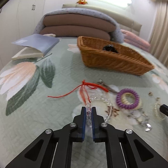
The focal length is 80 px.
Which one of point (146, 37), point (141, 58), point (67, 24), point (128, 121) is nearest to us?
point (128, 121)

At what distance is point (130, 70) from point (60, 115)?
0.24m

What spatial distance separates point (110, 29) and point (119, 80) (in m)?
0.62

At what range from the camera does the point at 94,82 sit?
0.18 meters

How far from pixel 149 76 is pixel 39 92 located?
416 millimetres

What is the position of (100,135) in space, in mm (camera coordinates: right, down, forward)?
(15, 49, 64)

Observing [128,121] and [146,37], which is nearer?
[128,121]

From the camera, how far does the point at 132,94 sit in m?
0.15

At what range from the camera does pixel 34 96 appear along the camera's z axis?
13.4 centimetres

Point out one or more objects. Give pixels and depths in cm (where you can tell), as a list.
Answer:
- purple coil hair tie (128,98)
- red cord (91,86)
- blue quilt (78,26): 52.6 cm
- clear bead bracelet (101,102)
- open book (35,45): 25.0 cm

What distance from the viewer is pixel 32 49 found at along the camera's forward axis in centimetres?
25.9

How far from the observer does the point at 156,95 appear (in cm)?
18.3

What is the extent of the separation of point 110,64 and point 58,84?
148 millimetres

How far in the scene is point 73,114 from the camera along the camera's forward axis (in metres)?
0.12

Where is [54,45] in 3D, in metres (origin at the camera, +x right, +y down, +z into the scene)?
(-0.156, -0.201, 0.363)

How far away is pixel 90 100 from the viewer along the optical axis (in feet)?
0.48

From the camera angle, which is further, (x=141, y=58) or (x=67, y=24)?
(x=67, y=24)

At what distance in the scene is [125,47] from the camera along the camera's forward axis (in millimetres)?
324
